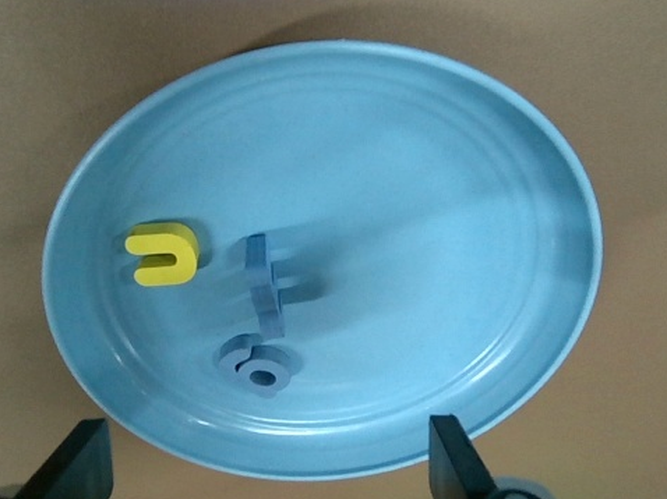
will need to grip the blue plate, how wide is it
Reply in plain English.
Close to 189 mm.

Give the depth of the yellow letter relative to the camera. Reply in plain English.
200 mm from the camera.

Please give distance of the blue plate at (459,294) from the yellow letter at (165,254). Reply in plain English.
117 mm or so.

